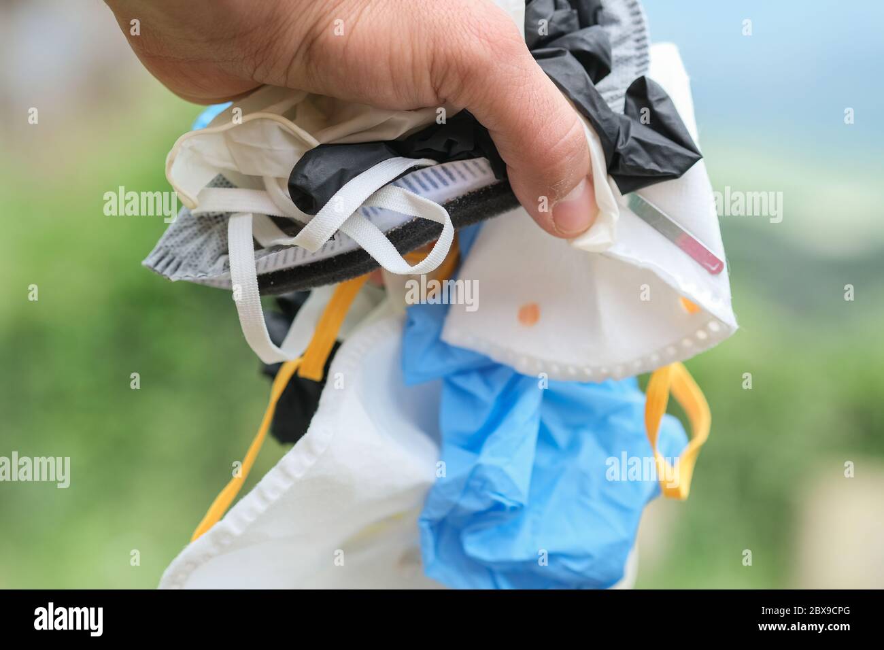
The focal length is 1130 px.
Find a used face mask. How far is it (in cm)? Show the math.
Position in the image: (335, 487)
Edges: (256, 585), (428, 384)
Apparent size = √((428 − 256)² + (585 − 384)²) = 265 px
Physical size ≈ 9.1 cm
Distance from the camera = focal length × physical size / apparent size = 1130 × 9.1 / 265 = 38.8 cm
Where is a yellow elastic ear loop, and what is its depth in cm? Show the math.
Position in the image: (280, 384)
Edges: (193, 540), (362, 275)
Apparent size = √((362 − 193)² + (540 − 275)²) = 314 px
Physical size ≈ 11.4 cm
Distance from the camera = focal length × physical size / apparent size = 1130 × 11.4 / 314 = 41.0 cm
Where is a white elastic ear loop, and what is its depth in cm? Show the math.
Position in the image: (363, 224)
Edges: (268, 196), (453, 229)
Apparent size = √((453 − 268)² + (229 − 196)²) = 188 px
Physical size ≈ 5.4 cm
Distance from the camera = focal length × physical size / apparent size = 1130 × 5.4 / 188 = 32.5 cm
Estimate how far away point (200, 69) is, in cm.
31.1
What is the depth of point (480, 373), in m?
0.408
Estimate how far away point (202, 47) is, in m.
0.300
